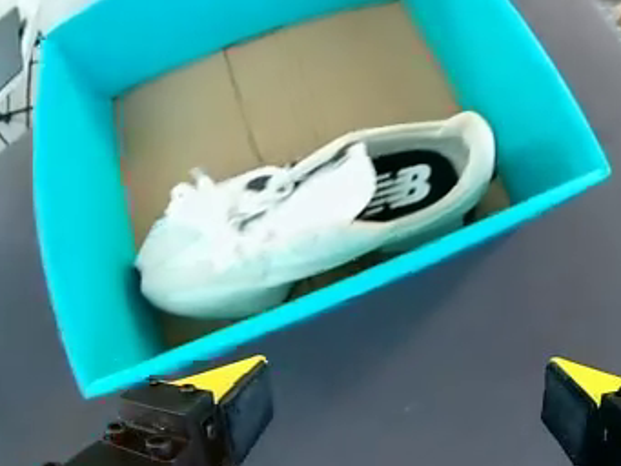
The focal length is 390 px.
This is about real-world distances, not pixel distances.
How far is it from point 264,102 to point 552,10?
1.343 feet

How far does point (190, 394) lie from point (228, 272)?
0.583ft

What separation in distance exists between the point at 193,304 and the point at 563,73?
0.468 m

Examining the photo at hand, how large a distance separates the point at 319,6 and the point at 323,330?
329 mm

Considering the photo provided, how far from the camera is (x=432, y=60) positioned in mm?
363

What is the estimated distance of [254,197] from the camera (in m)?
0.263

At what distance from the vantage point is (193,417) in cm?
7.3

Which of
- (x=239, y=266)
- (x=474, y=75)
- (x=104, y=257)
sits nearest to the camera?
(x=239, y=266)

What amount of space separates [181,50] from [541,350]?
473 mm

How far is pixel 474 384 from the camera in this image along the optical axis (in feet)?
0.998

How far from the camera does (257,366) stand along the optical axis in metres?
0.107

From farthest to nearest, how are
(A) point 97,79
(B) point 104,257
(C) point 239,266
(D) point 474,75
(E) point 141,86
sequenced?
(E) point 141,86, (A) point 97,79, (D) point 474,75, (B) point 104,257, (C) point 239,266

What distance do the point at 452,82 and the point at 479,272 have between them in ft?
0.643

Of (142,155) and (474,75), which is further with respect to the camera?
(142,155)

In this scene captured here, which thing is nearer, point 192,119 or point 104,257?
point 104,257

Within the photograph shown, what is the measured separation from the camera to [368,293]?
0.327 metres

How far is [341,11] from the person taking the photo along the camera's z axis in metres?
0.381

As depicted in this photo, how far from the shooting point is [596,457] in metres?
0.058

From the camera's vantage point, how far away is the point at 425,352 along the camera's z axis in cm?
31.4

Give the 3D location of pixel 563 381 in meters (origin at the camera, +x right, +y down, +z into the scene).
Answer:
(0.065, 0.041, 0.081)

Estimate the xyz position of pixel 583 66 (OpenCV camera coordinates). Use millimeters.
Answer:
(335, -219, 363)

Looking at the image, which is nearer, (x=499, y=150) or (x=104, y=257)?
(x=104, y=257)

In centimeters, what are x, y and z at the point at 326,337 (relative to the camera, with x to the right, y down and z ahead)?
(1.2, 9.0, 32.4)
